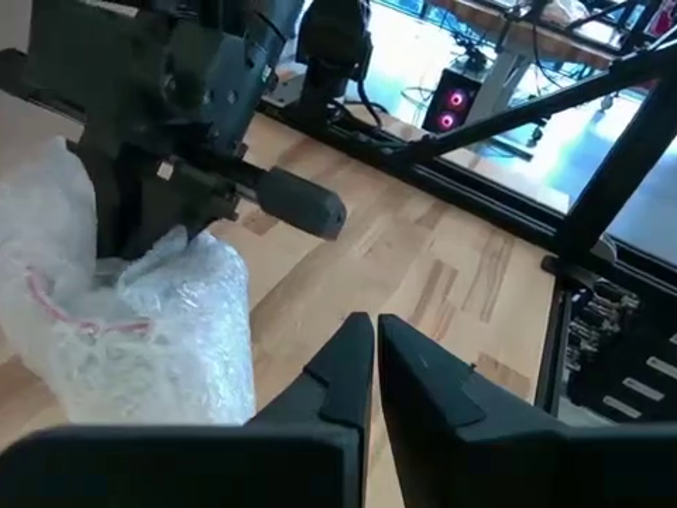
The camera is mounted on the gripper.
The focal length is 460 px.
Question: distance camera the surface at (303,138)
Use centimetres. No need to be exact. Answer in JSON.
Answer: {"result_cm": 60}

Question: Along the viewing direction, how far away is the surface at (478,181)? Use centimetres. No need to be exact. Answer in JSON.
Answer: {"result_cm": 58}

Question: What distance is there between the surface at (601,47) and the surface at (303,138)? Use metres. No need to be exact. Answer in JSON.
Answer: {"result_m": 1.58}

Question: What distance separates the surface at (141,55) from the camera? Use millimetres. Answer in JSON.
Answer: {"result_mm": 172}

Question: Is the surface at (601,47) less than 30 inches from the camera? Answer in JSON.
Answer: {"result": false}

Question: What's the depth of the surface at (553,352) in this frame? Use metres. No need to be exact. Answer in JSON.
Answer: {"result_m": 0.41}

